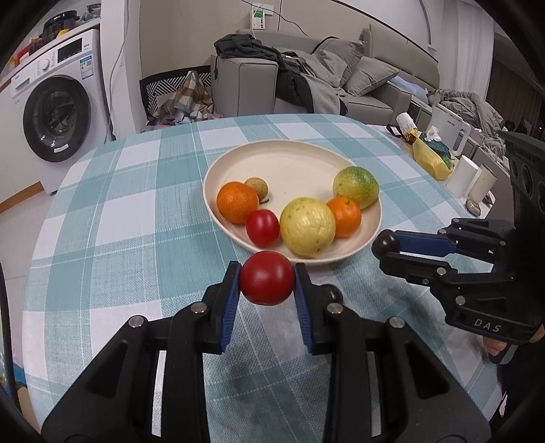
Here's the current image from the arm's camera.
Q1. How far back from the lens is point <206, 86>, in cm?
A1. The depth is 129.5 cm.

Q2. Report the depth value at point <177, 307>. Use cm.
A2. Approximately 14.3 cm.

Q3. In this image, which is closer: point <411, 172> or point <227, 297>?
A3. It's point <227, 297>.

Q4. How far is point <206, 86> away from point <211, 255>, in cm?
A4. roughly 152.8 cm

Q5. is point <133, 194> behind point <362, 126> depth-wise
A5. no

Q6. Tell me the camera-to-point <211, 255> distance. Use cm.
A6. About 18.1 cm.

